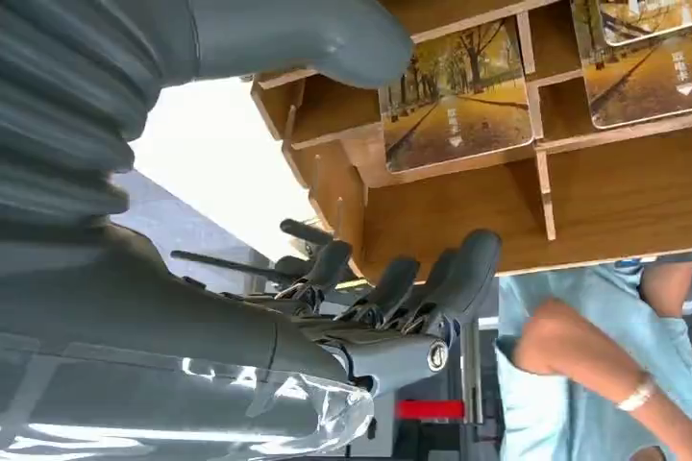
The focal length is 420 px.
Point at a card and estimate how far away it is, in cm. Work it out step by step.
Location: (456, 115)
Edge pixels: (381, 109), (522, 80)
Size in the image = √((522 − 381)² + (109 − 80)²) = 144 px
Actual size ≈ 5.2 cm
Distance from the camera = focal length × actual size / size in the image = 420 × 5.2 / 144 = 15.2 cm
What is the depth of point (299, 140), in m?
0.173
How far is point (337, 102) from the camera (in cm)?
17.6
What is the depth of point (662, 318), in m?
0.750
